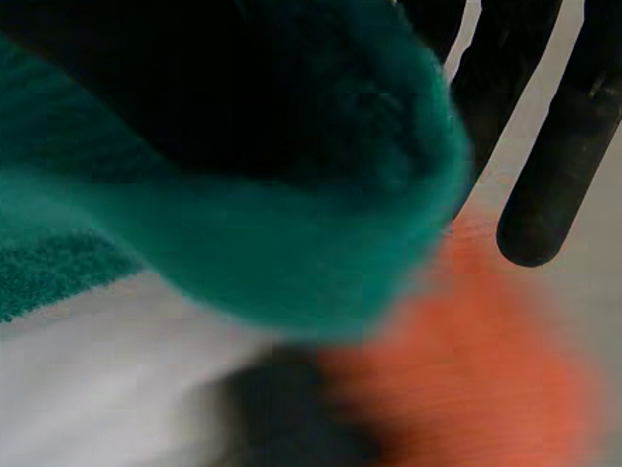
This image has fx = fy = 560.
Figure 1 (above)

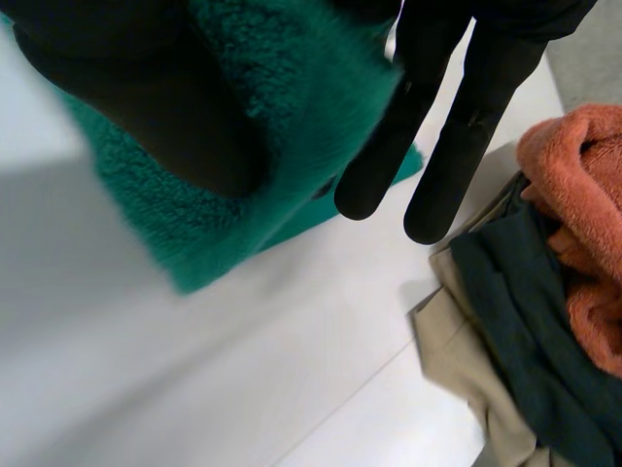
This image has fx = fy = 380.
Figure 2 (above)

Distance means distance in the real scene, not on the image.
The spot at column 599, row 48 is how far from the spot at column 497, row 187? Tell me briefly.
roughly 33 centimetres
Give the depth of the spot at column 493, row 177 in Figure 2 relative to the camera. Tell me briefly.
41 centimetres, roughly.
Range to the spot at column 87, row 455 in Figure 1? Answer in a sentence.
The camera is 38 centimetres from the spot at column 87, row 455 in Figure 1.
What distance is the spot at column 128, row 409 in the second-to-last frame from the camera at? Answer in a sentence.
It's 40 centimetres away.
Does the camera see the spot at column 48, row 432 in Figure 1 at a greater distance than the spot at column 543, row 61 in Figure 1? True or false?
false
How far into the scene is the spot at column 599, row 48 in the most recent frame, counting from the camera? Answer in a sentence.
Its depth is about 54 centimetres.
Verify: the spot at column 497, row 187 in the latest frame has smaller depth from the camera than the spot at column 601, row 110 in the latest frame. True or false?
false
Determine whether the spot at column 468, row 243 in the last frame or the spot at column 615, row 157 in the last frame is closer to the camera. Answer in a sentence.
I'd say the spot at column 615, row 157 in the last frame.
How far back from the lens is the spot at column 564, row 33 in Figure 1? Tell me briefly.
Somewhere near 55 centimetres.
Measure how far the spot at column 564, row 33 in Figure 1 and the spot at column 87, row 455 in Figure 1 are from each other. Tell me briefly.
Looks like 56 centimetres.
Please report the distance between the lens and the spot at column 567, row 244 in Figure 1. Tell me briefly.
Depth: 61 centimetres.
